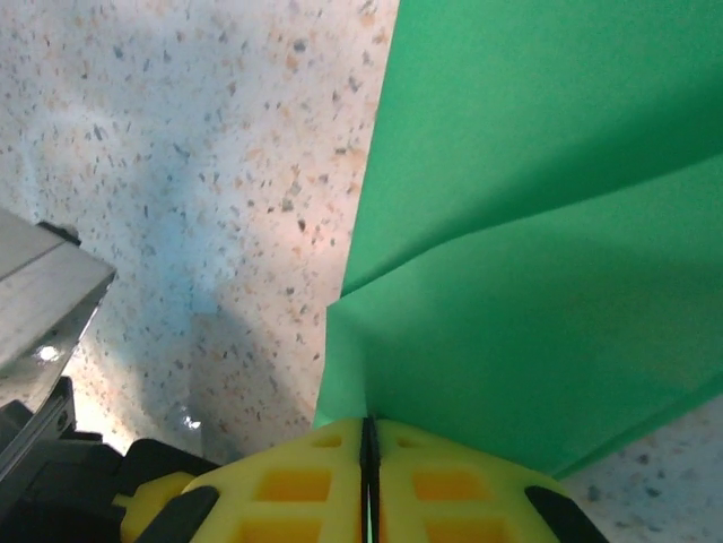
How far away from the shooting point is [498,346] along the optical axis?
0.071 m

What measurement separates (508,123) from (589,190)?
0.015 meters

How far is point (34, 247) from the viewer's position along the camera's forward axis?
2.76 inches

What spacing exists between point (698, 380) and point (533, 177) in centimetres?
3.6

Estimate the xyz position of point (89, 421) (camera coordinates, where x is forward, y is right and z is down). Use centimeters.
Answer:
(19.3, -12.0, 6.4)

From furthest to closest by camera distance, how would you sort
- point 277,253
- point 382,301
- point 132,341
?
point 132,341 → point 277,253 → point 382,301

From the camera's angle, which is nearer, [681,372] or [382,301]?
[681,372]

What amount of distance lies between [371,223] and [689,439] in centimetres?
6.1

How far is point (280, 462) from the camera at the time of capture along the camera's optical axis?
0.071m

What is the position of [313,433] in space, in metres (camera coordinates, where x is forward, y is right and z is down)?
(0.081, -0.009, 0.029)

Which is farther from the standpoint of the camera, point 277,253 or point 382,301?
point 277,253

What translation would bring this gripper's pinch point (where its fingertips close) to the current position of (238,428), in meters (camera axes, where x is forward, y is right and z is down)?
(0.037, -0.038, 0.010)

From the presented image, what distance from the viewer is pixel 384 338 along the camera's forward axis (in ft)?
0.268

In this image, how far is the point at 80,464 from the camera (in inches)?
4.16

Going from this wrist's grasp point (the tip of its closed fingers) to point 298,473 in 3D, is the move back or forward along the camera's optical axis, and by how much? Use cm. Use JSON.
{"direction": "back", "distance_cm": 2.2}

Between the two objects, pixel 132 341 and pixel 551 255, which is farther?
pixel 132 341

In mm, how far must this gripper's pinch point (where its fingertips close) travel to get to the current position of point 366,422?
10

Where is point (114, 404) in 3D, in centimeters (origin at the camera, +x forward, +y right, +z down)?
(17.4, -9.9, 5.1)

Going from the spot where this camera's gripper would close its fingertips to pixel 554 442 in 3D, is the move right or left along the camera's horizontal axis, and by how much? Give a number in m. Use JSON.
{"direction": "right", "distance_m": 0.030}

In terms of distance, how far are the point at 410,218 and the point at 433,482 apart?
4.4 cm

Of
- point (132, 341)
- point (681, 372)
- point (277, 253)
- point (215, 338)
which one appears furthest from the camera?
point (132, 341)

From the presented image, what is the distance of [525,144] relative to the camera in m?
0.064

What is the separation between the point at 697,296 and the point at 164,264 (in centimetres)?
12.6

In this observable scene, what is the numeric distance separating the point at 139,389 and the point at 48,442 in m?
0.049

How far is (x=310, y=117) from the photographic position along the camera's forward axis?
0.088 meters

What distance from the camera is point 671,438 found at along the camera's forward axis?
66mm

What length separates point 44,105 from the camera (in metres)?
0.146
